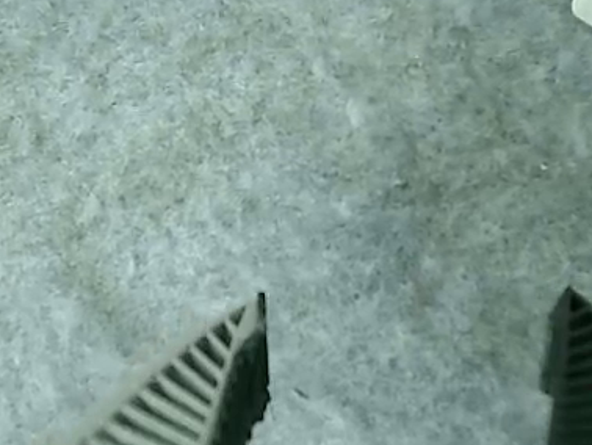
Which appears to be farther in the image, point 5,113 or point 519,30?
point 5,113

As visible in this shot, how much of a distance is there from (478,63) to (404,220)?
47mm

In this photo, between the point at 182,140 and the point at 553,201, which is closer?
the point at 553,201

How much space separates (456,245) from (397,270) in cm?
1.7

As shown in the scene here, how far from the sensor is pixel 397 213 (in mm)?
188

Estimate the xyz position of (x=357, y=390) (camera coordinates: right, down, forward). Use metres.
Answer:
(0.016, 0.044, 0.185)

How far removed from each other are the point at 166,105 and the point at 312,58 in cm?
4.6

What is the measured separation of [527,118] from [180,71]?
101mm

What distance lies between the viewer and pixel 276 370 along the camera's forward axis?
0.627ft

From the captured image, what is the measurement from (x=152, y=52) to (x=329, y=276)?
0.286ft

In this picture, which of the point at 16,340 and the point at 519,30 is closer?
the point at 519,30

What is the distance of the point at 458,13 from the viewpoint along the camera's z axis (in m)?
0.19

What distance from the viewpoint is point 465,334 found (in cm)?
17.9

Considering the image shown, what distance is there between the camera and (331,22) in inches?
7.90

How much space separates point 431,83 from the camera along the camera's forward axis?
190mm

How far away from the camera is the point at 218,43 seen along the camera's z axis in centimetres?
20.9

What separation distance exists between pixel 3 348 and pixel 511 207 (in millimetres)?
149

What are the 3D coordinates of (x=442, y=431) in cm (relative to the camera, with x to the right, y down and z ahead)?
(3.7, 5.2, 17.8)

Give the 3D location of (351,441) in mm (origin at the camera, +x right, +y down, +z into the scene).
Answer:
(14, 56, 183)

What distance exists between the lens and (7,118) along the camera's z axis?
224 mm

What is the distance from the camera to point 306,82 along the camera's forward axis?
0.20 metres
